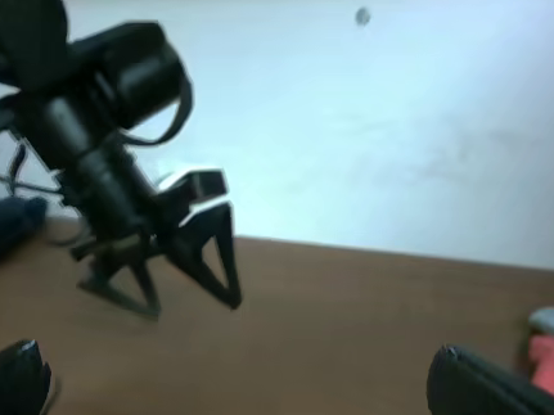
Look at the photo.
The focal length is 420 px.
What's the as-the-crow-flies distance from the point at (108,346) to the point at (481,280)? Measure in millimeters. My estimate is 496 millimeters.
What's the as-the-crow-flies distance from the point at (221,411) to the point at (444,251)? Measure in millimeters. My estimate is 430 millimeters.
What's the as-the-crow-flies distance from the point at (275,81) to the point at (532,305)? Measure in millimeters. My estimate is 446 millimeters.
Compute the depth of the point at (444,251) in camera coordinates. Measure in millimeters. I'd estimate 656 millimeters.
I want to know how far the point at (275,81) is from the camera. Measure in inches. The camera is 23.7 inches from the point at (275,81).
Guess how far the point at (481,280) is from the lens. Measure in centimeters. The depth is 60.3 centimeters.
